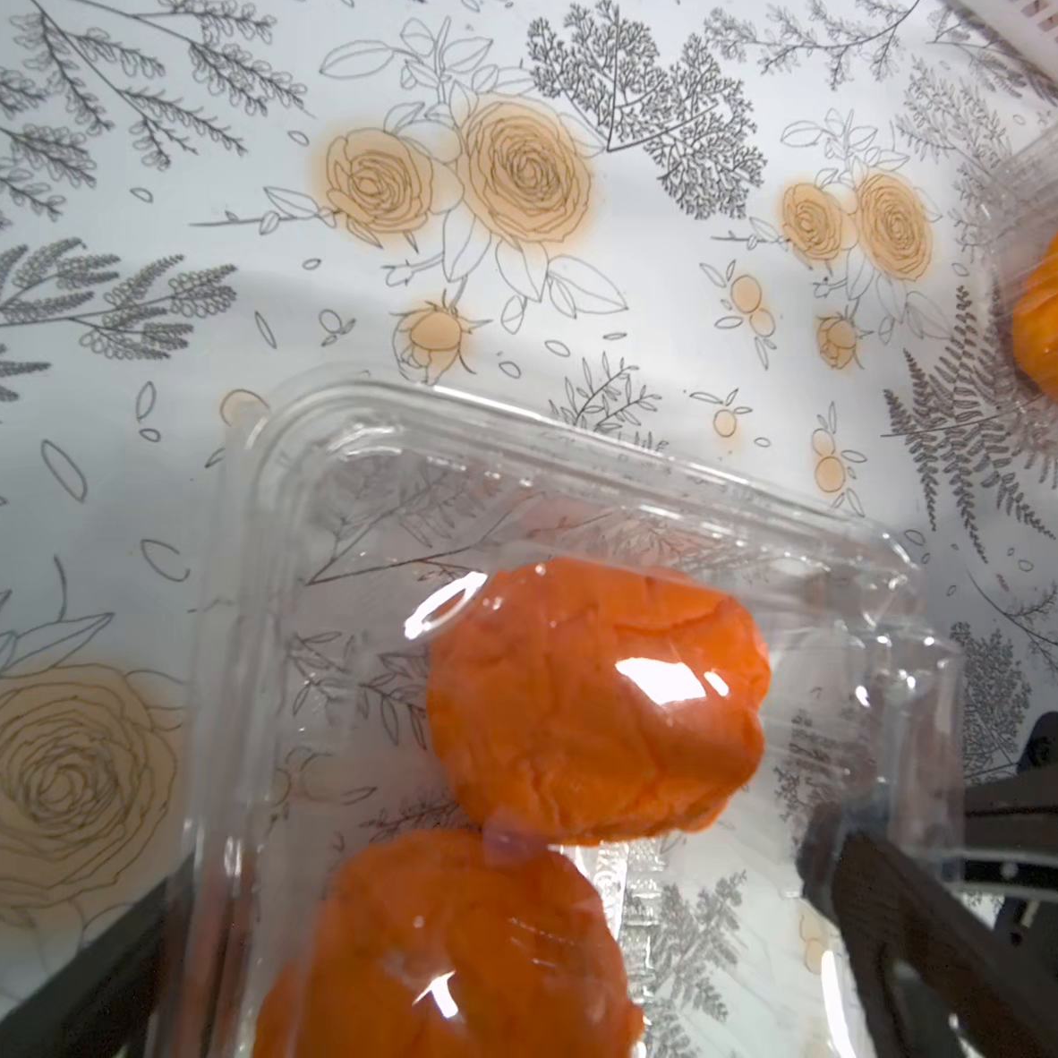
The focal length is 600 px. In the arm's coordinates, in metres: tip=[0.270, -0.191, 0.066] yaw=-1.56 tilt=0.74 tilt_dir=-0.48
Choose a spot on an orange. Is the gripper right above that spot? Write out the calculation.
Orange: at (464, 959)
Going straight down, the gripper lands at: (450, 783)
Offset right in the image ≈ -0.008 m (measured parallel to the ground, though from here the point appears right of the landing spot)
Offset up in the image ≈ -0.016 m
Image right, in the arm's axes = (cos(yaw), sin(yaw)) = (cos(-1.56), sin(-1.56)) = (0.011, -1.000)
Image up, in the arm's axes = (-sin(yaw), cos(yaw)) = (1.000, 0.011)
Move = offset right × image right + offset up × image up = -0.008 × (0.011, -1.000) + (-0.016) × (1.000, 0.011) = (-0.016, 0.008) m
New position = tip + move = (0.270, -0.191) + (-0.016, 0.008) = (0.254, -0.183) m
Distance to move = √((-0.016)² + 0.008²) = 0.018 m
Lined up (within 0.02 m)? 0.018 < 0.02, so yes
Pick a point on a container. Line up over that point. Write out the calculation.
Container: at (392, 492)
Going straight down, the gripper lands at: (450, 783)
Offset right in the image ≈ -0.015 m
Offset up in the image ≈ 0.064 m
Image right, in the arm's axes = (cos(yaw), sin(yaw)) = (cos(-1.56), sin(-1.56)) = (0.011, -1.000)
Image up, in the arm's axes = (-sin(yaw), cos(yaw)) = (1.000, 0.011)
Move = offset right × image right + offset up × image up = -0.015 × (0.011, -1.000) + 0.064 × (1.000, 0.011) = (0.064, 0.016) m
New position = tip + move = (0.270, -0.191) + (0.064, 0.016) = (0.334, -0.175) m
Distance to move = √(0.064² + 0.016²) = 0.066 m
Lined up to begin with (within 0.02 m)? 0.066 ≥ 0.02, so no
